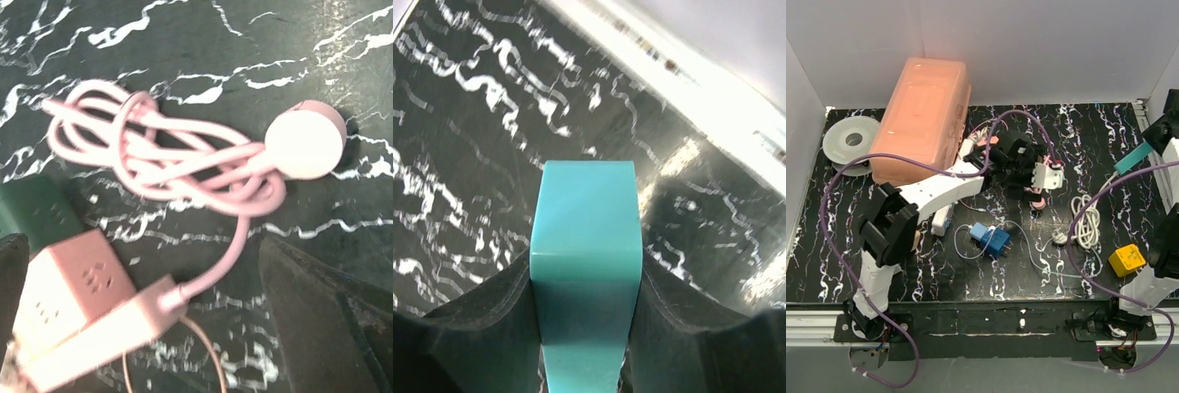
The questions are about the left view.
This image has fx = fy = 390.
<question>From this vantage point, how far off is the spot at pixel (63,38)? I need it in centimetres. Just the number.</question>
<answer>29.9</answer>
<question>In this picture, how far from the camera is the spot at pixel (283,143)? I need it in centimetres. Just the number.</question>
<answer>20.2</answer>
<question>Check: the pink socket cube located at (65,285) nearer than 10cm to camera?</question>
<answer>nope</answer>
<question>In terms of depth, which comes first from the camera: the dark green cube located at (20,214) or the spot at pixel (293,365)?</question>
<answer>spot at pixel (293,365)</answer>
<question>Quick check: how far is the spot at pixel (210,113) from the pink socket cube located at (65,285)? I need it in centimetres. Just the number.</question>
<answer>14.9</answer>
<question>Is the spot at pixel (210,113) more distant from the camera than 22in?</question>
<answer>nope</answer>
